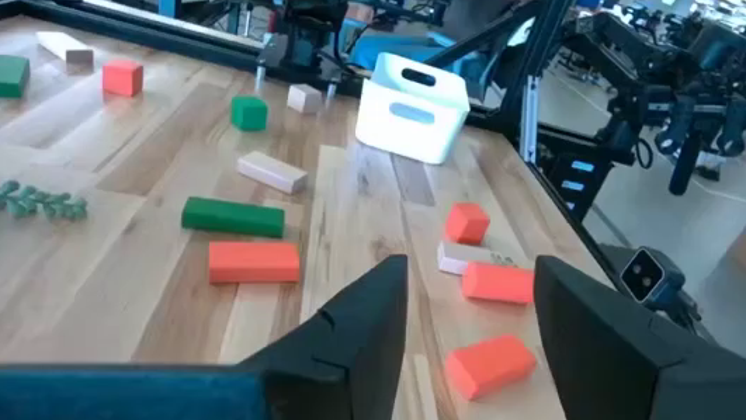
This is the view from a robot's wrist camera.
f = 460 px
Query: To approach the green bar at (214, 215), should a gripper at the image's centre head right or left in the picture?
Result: Left
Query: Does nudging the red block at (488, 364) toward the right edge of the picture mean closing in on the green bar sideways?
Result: No
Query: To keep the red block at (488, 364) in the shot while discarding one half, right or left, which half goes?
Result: Left
